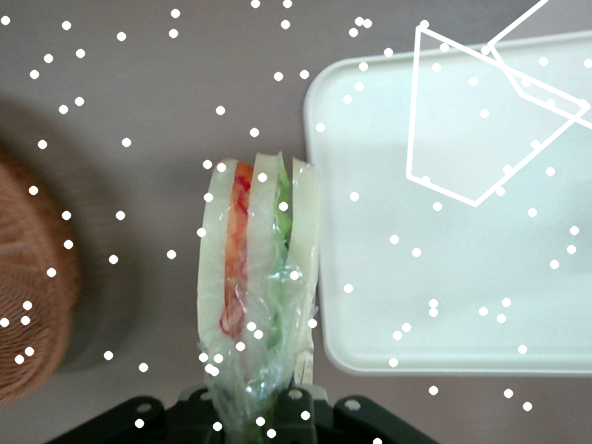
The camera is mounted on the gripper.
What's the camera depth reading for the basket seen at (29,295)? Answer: 328 mm
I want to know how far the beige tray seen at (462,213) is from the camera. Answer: 280 mm
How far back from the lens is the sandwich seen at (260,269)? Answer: 136 mm
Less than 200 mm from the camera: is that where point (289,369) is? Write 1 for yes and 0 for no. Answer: 1
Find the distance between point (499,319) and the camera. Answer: 302 mm
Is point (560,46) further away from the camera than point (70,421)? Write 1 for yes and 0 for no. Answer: 0
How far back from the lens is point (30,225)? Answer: 277 mm
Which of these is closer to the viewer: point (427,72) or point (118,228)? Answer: point (427,72)
